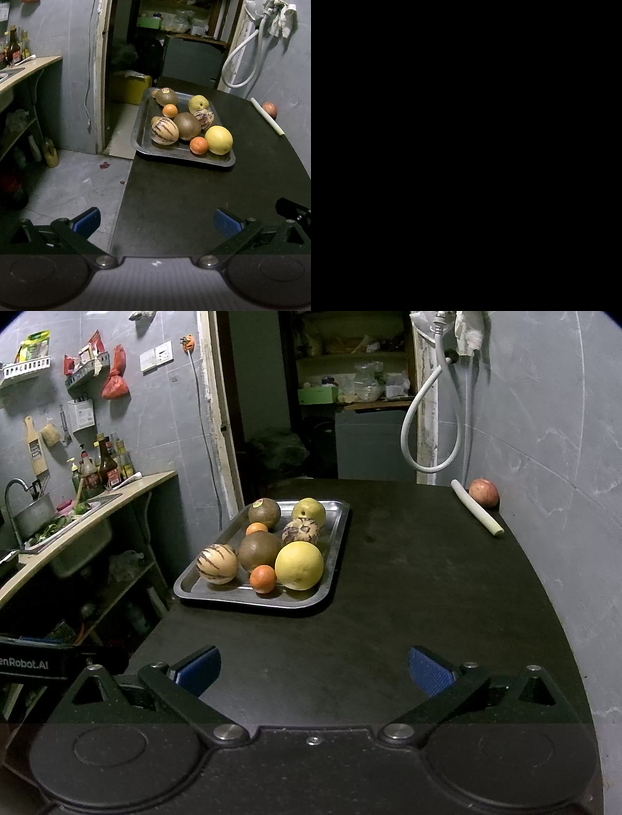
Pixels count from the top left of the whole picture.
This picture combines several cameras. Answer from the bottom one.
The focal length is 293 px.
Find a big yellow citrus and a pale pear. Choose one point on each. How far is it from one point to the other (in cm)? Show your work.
Big yellow citrus: at (300, 565), depth: about 32.4 cm
Pale pear: at (309, 511), depth: about 44.2 cm
Gap across the image: about 8.9 cm
Depth gap = 44.2 - 32.4 = 11.8 cm
Total distance = sqrt(gap across the image^2 + depth gap^2) = sqrt(8.9^2 + 11.8^2) = 14.8 cm
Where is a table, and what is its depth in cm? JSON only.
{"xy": [408, 582], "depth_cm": 35.3}
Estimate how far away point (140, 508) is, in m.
1.071
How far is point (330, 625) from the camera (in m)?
0.307
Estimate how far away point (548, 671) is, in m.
0.214
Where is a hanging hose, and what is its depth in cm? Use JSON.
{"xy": [404, 433], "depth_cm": 70.2}
